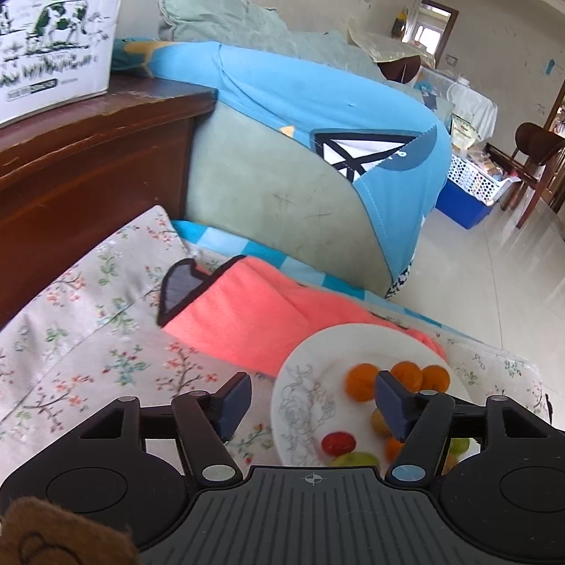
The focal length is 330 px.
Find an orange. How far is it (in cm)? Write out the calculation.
Pixel: (361, 383)
Opposite edges: (356, 401), (364, 363)
Span in pixels = sqrt((364 - 356)**2 + (401 - 363)**2) = 39 px
Actual span ~ 3.4 cm
Depth = focal length * actual span / span in pixels = 330 * 3.4 / 39 = 28.8 cm
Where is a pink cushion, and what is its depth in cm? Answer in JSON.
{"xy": [245, 313], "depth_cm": 28.5}
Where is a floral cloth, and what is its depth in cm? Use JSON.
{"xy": [75, 322], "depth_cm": 23.7}
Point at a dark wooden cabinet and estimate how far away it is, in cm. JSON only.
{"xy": [75, 174], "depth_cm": 21.0}
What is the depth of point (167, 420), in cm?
8.7
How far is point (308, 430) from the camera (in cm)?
23.5
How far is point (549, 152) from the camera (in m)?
1.654
